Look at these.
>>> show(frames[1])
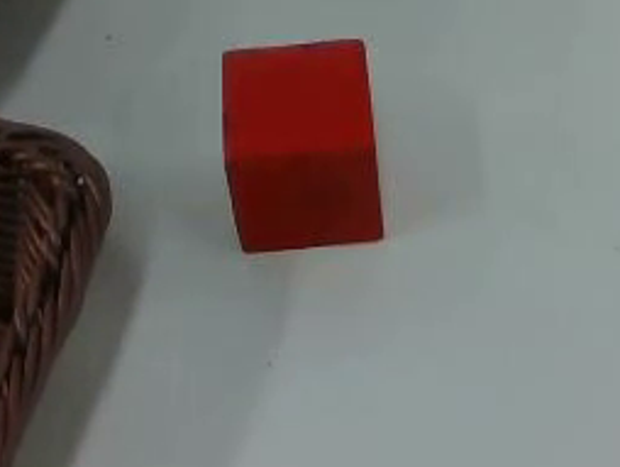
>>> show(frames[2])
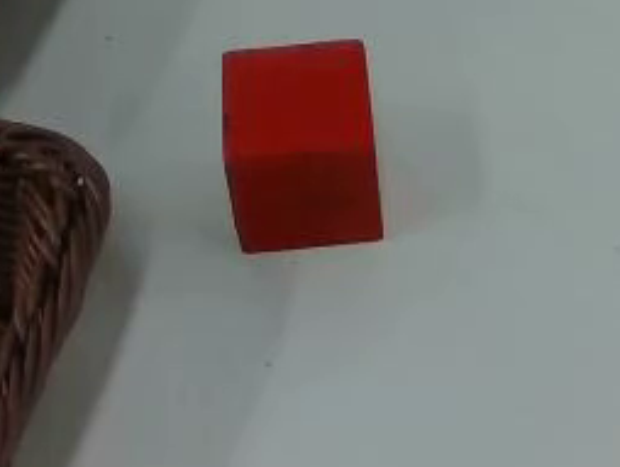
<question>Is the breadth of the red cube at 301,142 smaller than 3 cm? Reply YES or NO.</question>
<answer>NO</answer>
